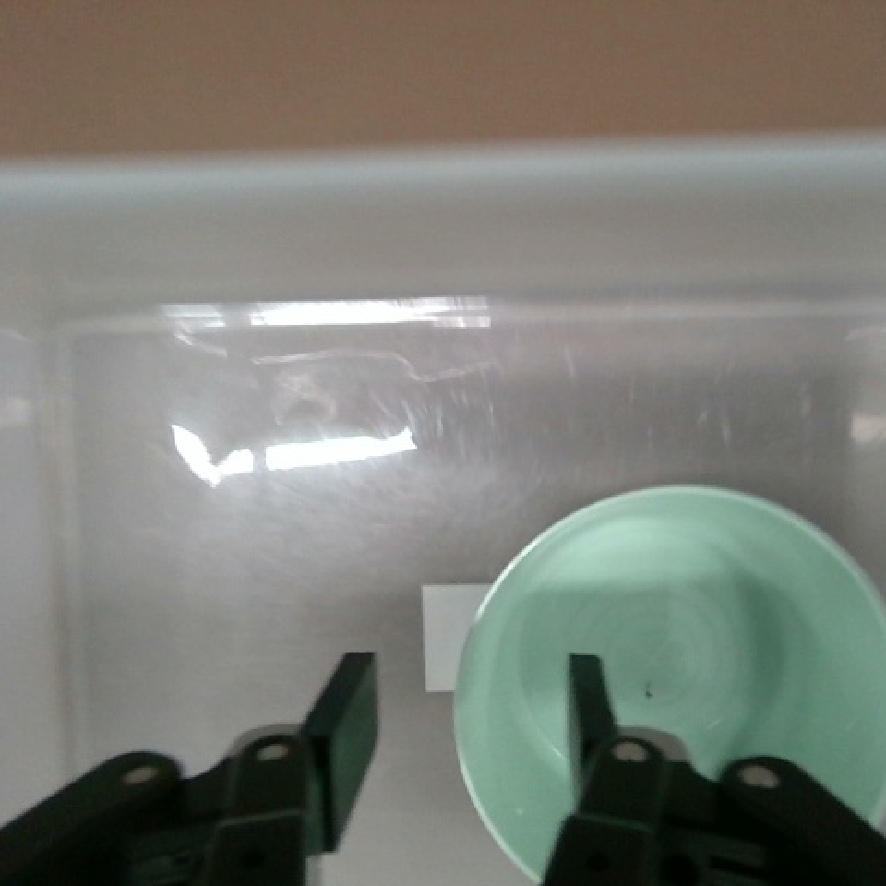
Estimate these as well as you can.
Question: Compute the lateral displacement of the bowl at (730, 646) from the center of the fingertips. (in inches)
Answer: Right by 3.2 in.

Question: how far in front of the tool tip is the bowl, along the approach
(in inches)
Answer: 2.7 in.

